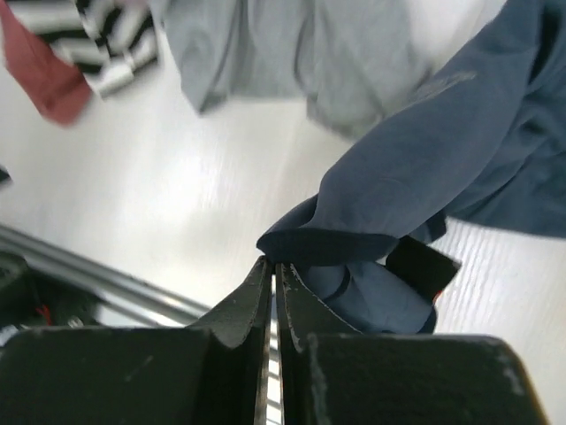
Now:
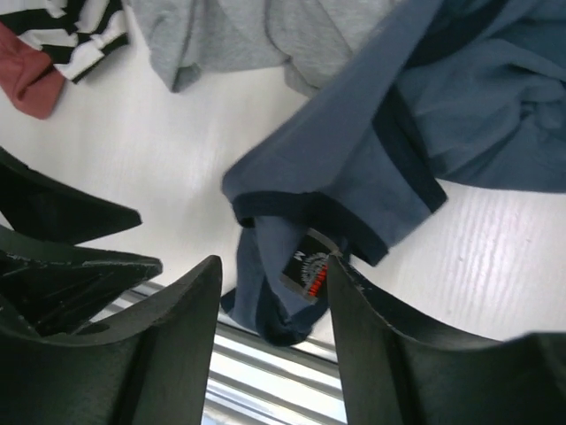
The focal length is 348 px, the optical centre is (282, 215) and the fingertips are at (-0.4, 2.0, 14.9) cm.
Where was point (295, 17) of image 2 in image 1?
[323, 59]
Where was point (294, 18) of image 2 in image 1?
[322, 60]
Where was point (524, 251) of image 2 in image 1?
[510, 285]
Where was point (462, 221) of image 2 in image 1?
[458, 254]
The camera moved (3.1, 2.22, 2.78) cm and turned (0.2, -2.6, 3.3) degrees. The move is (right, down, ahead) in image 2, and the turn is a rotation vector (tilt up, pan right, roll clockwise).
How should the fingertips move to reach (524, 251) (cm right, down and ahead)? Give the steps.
Same point in image 1: (510, 285)
Lens distortion: small
With the camera's turn undone = (510, 285) rotated by (-0.2, 2.6, -3.3) degrees = (537, 274)
Parallax in y = 274 - 251 = 23 px
Pixels from centre = 274 - 215 = 59 px
Depth = (focal length * move down - pixels from centre * move ahead) / parallax = (348 * 2.22 - 59 * 2.78) / 23 = (772.56 - 164.02) / 23 = 608.54 / 23 = 26.5 cm
Right of the camera ~ 18.7 cm
Down from the camera ~ 2.8 cm
Offset = (right, down, depth) - fingertips = (18.7, 2.8, 26.5) - (-0.4, 2.0, 14.9) = (19.1, 0.8, 11.6) cm
Would the fingertips close on that exact spot? no
